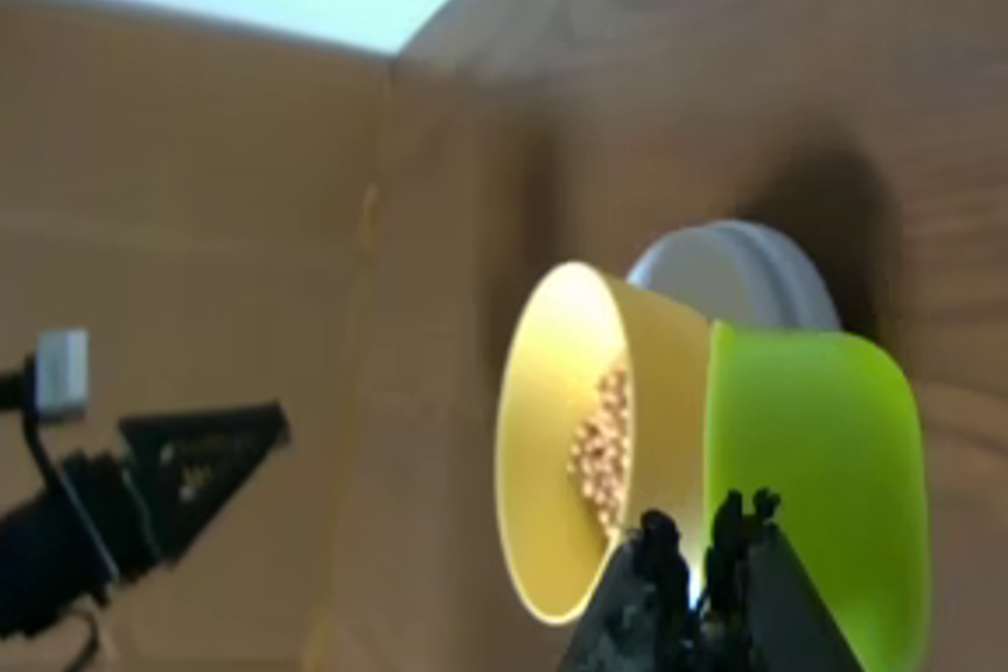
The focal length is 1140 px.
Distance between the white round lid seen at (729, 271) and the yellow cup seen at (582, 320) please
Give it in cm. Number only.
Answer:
6.5
